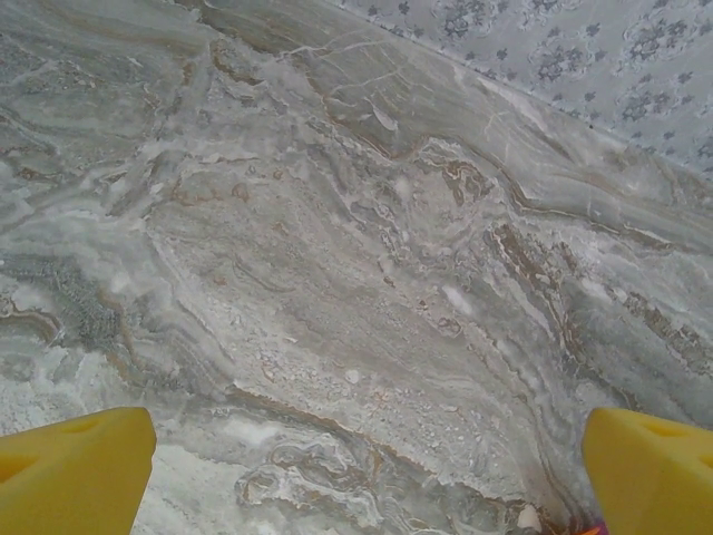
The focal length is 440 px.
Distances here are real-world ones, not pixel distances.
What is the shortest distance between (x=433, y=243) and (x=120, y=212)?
0.819ft

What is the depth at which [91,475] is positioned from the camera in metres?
0.073

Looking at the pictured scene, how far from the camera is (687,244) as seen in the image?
0.491m

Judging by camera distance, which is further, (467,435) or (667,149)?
(667,149)

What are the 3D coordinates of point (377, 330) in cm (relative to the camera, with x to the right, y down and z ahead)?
(1.2, 4.9, 34.7)

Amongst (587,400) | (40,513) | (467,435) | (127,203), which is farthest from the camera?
(587,400)

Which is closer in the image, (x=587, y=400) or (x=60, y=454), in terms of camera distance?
(x=60, y=454)

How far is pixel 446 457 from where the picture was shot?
334 mm

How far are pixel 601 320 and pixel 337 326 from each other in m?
0.264

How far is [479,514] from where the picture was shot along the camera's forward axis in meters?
0.328

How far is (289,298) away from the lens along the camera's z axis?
1.094 feet

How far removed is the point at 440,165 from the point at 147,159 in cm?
25.3

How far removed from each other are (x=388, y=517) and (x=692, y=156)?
55.2 centimetres

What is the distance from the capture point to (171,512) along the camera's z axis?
270 millimetres

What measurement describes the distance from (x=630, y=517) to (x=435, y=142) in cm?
38.3

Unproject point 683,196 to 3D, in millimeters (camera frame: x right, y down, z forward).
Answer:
(382, -85, 514)

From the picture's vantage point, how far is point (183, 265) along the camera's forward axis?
12.44 inches

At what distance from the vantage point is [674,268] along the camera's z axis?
1.552ft

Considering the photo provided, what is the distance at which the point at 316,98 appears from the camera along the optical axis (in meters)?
0.395

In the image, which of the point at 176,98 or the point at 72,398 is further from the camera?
the point at 176,98

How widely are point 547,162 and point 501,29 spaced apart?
0.143m

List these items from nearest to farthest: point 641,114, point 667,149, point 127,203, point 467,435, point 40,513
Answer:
point 40,513, point 127,203, point 467,435, point 641,114, point 667,149

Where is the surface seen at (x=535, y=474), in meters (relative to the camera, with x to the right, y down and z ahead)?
(0.141, 0.167, 0.351)
